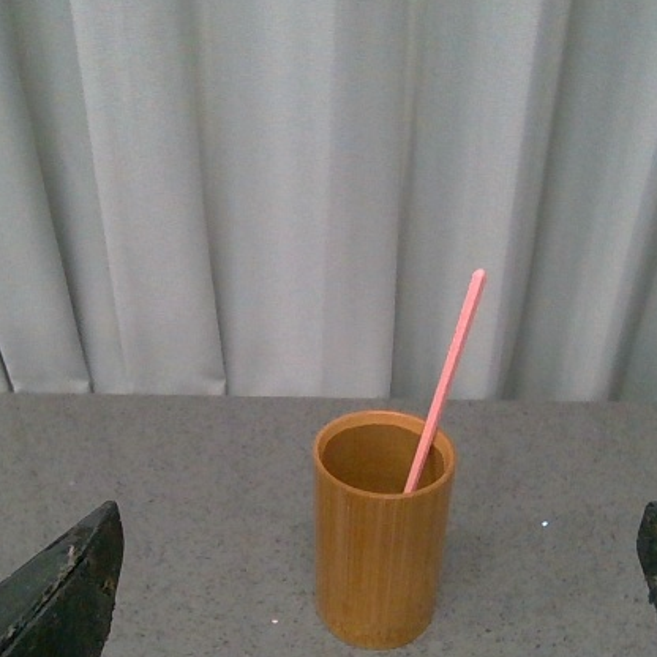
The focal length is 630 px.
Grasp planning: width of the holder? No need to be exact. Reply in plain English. My estimate is 76 mm.
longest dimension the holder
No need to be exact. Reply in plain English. close to 148 mm
